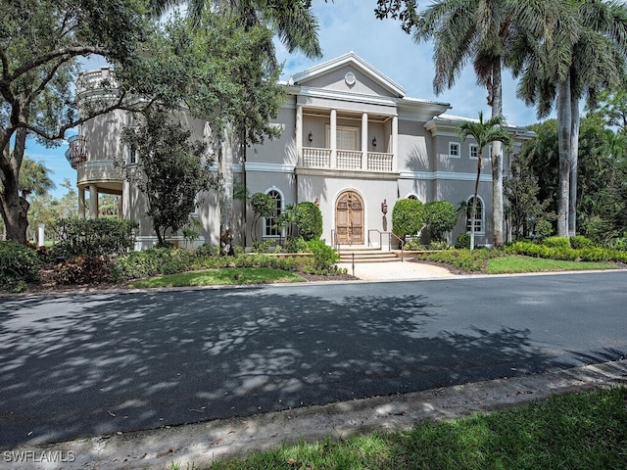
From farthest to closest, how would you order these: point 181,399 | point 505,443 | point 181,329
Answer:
point 181,329, point 181,399, point 505,443

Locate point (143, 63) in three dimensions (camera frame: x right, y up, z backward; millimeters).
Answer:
(-4438, 4489, -8609)

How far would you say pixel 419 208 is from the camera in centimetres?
1783

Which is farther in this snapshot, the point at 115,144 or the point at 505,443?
the point at 115,144

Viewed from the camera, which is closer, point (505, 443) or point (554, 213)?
point (505, 443)

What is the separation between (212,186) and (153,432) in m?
12.0

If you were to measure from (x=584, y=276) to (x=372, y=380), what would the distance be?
43.1ft

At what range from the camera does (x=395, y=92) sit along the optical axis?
1877 cm

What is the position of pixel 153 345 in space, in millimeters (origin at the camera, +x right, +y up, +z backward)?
(-2300, -1583, -4734)

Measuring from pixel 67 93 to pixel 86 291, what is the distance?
10.3 meters

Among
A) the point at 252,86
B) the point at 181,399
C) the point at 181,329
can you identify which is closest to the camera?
the point at 181,399

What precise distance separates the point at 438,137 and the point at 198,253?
15484mm

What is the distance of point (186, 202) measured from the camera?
12820 millimetres

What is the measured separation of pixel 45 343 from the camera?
487 cm

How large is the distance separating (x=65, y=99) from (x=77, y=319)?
11.7 m

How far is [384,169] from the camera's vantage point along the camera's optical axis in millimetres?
18828

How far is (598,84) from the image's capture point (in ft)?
59.2

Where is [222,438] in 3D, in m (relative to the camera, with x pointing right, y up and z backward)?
(-0.71, -1.59, -2.58)

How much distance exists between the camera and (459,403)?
3152 mm

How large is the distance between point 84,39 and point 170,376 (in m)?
9.75

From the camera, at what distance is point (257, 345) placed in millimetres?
4742

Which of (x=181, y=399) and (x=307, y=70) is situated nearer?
(x=181, y=399)

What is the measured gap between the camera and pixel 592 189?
2078cm
